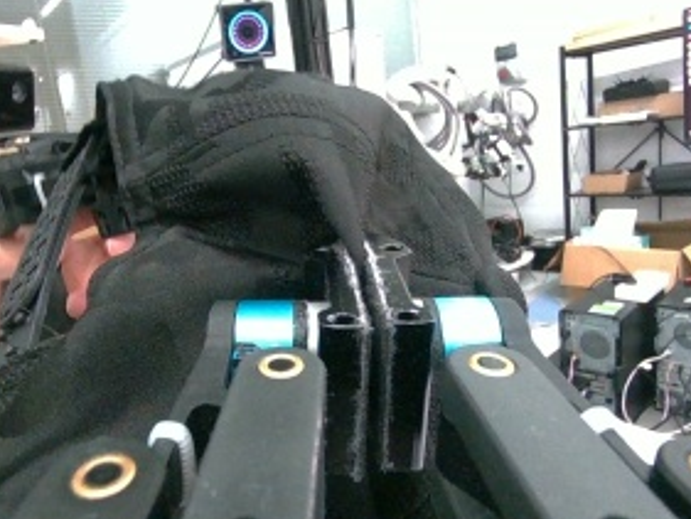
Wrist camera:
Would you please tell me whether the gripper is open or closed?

The gripper is closed, or very nearly so.

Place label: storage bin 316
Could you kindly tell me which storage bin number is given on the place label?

The label gives storage bin 316.

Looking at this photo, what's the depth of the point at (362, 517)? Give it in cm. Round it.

9

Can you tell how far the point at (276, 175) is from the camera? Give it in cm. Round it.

12

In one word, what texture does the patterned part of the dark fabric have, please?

Mesh

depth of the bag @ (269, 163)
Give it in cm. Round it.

12

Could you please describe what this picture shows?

A robotic gripper is in front of a large piece of dark fabric, possibly a bag, in a cluttered workspace with shelves, boxes and equipment in the background.

